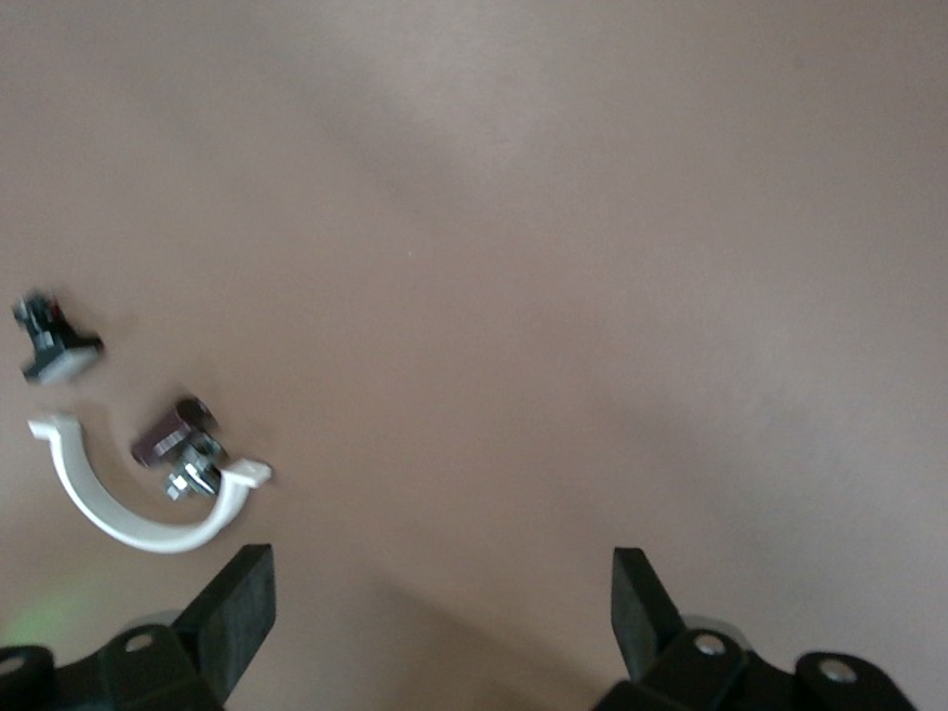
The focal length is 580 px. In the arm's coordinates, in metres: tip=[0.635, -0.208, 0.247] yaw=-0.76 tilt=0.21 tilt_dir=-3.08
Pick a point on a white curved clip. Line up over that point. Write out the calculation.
White curved clip: at (61, 430)
Where the gripper would land: (513, 366)
Gap right in the picture ≈ -0.366 m
Gap up in the picture ≈ -0.059 m
Picture right, in the arm's axes = (cos(yaw), sin(yaw)) = (cos(-0.76), sin(-0.76)) = (0.725, -0.689)
Picture up, in the arm's axes = (-sin(yaw), cos(yaw)) = (0.689, 0.725)
Move = gap right × picture right + gap up × picture up = -0.366 × (0.725, -0.689) + (-0.059) × (0.689, 0.725) = (-0.306, 0.209) m
Target = tip + move = (0.635, -0.208) + (-0.306, 0.209) = (0.329, 0.001) m
Length of the move = √((-0.306)² + 0.209²) = 0.371 m
Lined up before moving (within 0.02 m)? 0.371 ≥ 0.02, so no
